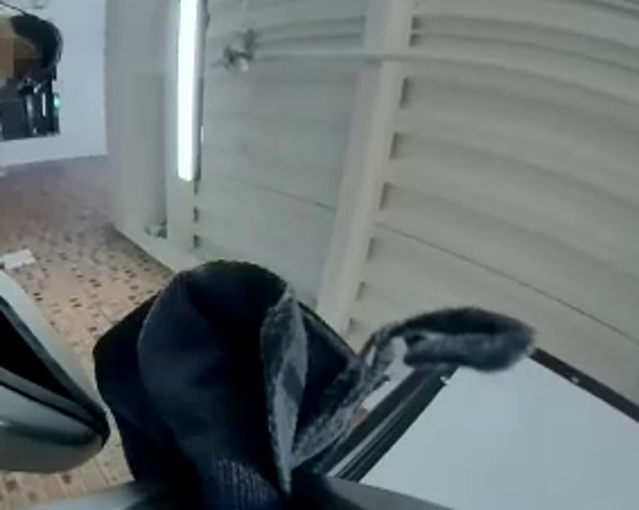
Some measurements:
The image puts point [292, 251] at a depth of seven feet.
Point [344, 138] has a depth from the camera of five feet.
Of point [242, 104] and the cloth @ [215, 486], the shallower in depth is the cloth @ [215, 486].
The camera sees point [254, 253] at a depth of seven feet.
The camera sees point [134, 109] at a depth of eight feet.
